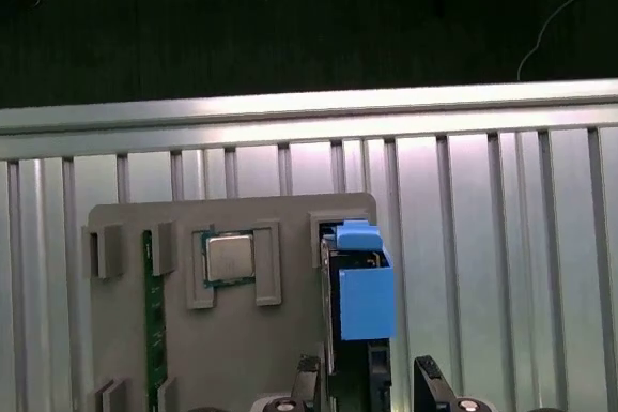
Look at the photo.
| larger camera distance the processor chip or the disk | The processor chip. |
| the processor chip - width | 3.2 cm. |
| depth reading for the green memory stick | 28.6 cm. |
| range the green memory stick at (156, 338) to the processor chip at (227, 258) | 7.1 cm. |
